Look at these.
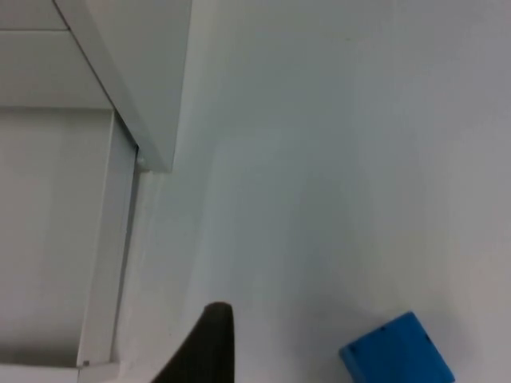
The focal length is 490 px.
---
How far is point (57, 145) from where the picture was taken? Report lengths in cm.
I'd say 42.9 centimetres.

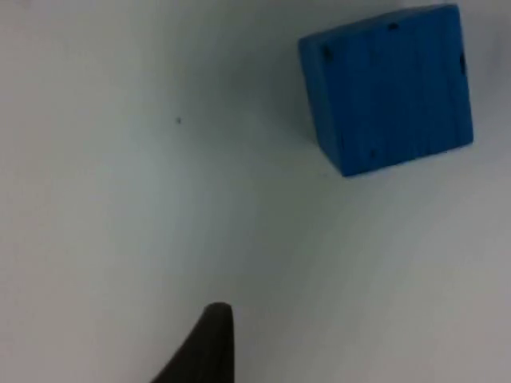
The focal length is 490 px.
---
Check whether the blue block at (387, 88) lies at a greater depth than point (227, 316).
yes

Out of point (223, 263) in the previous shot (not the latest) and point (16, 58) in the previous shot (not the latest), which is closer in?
Point (16, 58) in the previous shot (not the latest) is in front.

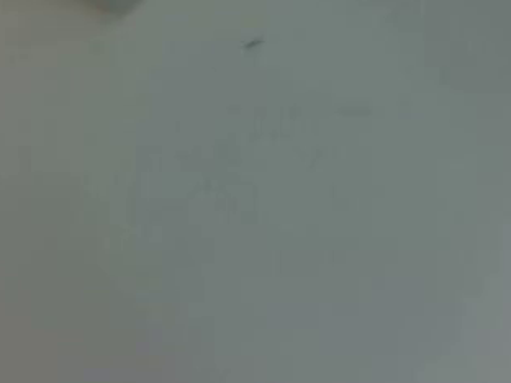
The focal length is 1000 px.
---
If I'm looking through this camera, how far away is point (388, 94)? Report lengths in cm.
Depth: 45.1 centimetres.

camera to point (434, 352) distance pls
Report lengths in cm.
The depth is 42.0 centimetres.

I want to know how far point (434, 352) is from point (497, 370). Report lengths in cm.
approx 2.6 centimetres

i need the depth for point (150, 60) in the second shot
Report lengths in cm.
Its depth is about 20.8 centimetres.

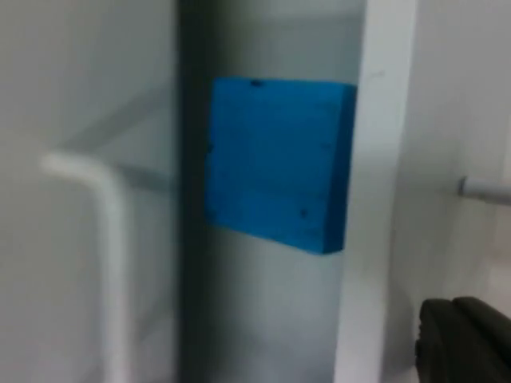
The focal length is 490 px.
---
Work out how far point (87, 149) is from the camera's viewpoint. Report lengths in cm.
About 12.7 centimetres from the camera.

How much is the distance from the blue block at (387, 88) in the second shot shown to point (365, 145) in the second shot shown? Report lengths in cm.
approx 2.1 centimetres

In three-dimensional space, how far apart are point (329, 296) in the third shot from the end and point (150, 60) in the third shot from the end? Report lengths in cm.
14.2 centimetres

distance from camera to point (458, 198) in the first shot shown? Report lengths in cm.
About 39.6 centimetres from the camera.

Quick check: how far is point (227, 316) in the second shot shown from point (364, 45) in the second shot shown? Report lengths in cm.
Estimated: 10.6 centimetres.

